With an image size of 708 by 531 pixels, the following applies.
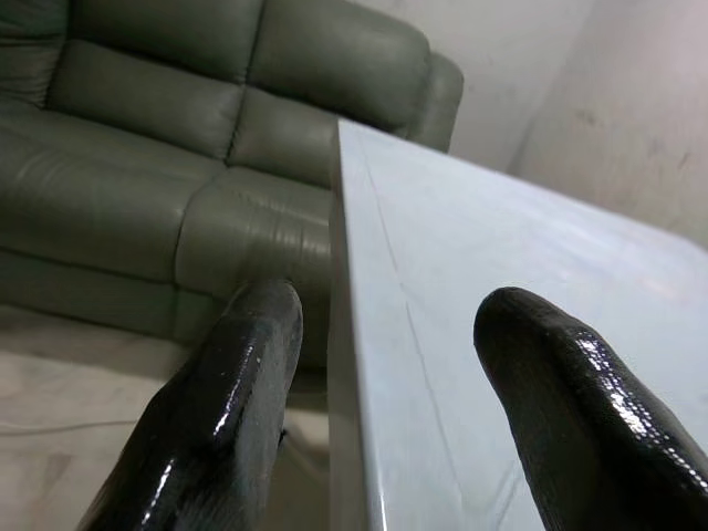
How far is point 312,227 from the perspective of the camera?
102.7 cm

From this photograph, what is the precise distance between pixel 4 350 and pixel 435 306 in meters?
1.055

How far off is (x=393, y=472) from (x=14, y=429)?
3.193 ft

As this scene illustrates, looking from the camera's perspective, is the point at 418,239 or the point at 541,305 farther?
the point at 418,239

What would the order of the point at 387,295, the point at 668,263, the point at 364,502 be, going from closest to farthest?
the point at 364,502
the point at 387,295
the point at 668,263

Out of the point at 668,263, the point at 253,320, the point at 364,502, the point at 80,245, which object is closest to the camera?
the point at 253,320

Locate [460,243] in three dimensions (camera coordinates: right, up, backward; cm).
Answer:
(9.5, 1.9, -41.9)

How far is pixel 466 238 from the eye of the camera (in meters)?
0.439

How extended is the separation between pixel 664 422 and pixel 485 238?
414mm

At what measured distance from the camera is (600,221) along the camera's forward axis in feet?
2.421

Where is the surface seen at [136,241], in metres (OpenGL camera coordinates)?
(-0.439, 0.045, -0.880)

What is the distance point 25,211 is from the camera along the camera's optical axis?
84.4cm

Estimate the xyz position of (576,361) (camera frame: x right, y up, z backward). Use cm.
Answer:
(3.4, -1.5, -6.9)

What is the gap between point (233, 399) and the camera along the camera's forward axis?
0.061 m

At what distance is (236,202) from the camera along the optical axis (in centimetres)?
98.9

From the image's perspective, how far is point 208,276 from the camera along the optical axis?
0.926m

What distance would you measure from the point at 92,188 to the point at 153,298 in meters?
0.259

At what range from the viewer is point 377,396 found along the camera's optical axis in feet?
0.628

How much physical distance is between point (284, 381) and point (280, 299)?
1.6 cm

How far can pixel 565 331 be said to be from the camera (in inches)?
2.97

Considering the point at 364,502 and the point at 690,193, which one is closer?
the point at 364,502

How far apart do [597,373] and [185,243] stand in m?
0.911

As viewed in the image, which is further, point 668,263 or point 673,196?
point 673,196
